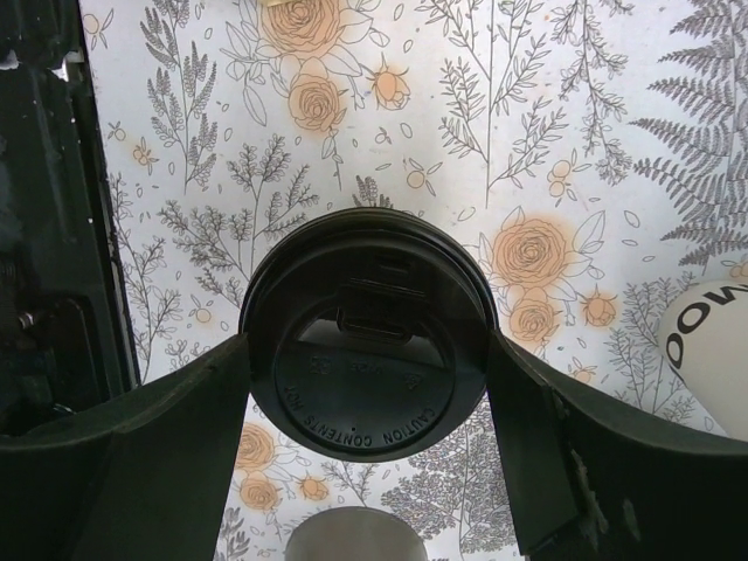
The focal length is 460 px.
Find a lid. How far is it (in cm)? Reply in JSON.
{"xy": [369, 312], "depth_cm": 13.7}
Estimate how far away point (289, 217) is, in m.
0.254
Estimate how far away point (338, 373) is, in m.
0.143
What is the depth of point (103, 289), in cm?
27.2
